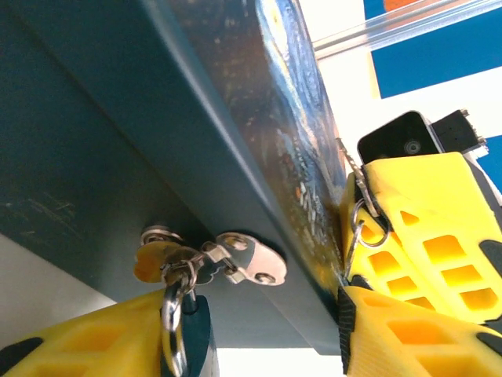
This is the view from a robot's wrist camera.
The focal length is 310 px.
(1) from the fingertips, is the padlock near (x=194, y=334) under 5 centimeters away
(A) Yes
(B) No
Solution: A
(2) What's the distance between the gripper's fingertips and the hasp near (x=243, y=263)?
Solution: 20 millimeters.
